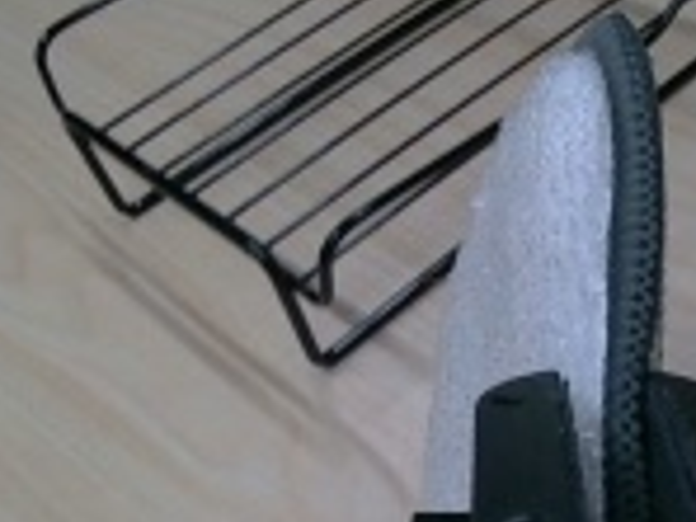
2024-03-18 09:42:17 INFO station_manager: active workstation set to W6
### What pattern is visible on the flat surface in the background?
The surface displays a pale wood-grain pattern.

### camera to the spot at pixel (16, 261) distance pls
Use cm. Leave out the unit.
35.0

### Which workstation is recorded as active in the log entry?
Workstation W6

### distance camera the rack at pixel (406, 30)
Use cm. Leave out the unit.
39.1

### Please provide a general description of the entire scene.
A black wire rack with parallel bars stands on a light wood-grain surface. In the foreground on the right, dark gripper fingers hold a whitish, fuzzy, slipper-like item with a dark border. The image is somewhat blurred.

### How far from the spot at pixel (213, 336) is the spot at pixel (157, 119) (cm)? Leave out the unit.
11.6

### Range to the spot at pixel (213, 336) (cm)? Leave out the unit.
30.2

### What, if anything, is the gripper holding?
The gripper is holding a pale, fuzzy, slipper-like item with dark, textured edging.

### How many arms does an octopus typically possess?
Eight arms

